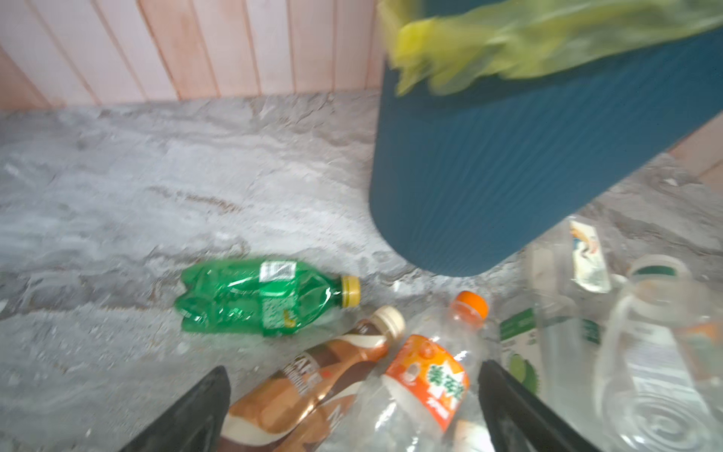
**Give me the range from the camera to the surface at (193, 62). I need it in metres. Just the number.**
0.415

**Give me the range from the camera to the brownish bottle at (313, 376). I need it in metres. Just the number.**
0.182

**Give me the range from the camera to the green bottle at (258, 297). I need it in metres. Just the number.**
0.227

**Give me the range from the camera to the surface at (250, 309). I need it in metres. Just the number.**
0.222

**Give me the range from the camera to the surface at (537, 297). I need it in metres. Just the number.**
0.233

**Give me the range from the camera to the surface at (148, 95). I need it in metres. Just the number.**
0.431

